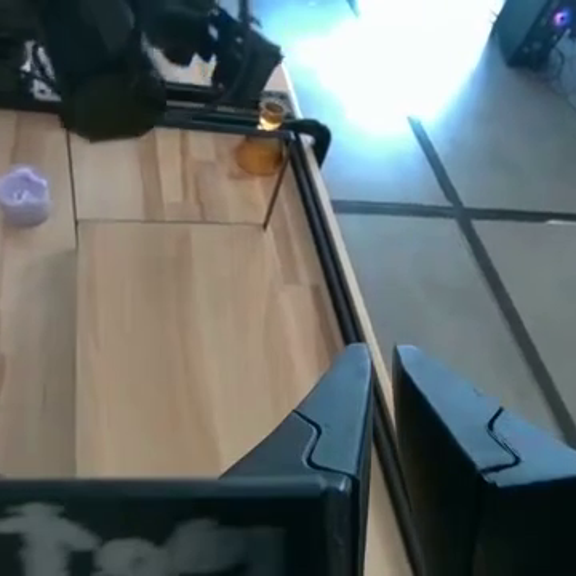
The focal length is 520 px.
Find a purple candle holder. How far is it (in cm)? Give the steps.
Location: (23, 191)
Opposite edges: (23, 165), (23, 226)
Size in pixels = 226 - 165 = 61 px
Real size ≈ 6.6 cm
Depth = focal length × real size / size in pixels = 520 × 6.6 / 61 = 56.3 cm
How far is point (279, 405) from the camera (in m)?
0.485
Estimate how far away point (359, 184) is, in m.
2.136
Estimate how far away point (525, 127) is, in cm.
293.5
